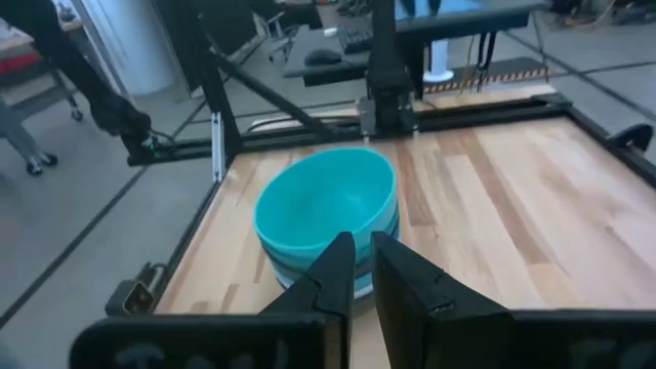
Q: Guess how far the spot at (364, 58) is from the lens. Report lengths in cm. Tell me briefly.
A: The estimated depth of the spot at (364, 58) from the camera is 100.6 cm.
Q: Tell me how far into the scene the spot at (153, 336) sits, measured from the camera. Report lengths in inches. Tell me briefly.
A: The spot at (153, 336) is at a depth of 1.3 in.
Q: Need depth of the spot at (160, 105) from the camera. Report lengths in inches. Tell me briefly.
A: The camera is separated from the spot at (160, 105) by 146.5 in.
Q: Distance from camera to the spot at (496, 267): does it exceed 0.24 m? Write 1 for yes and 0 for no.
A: 1
